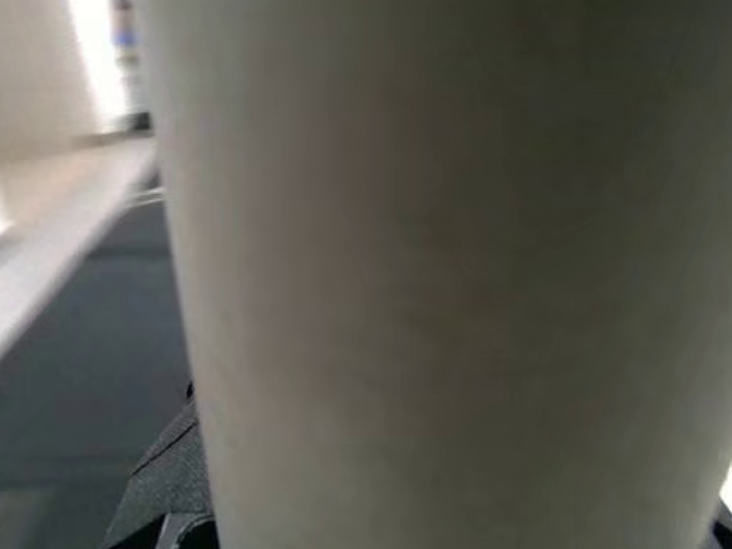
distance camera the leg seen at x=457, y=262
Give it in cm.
4.0

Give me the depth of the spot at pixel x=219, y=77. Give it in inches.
1.6

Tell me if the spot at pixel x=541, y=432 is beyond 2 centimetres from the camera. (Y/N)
Y

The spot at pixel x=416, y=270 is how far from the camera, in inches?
1.6

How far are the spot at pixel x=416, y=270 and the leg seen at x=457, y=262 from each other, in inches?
0.1

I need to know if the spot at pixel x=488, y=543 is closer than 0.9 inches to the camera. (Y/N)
N

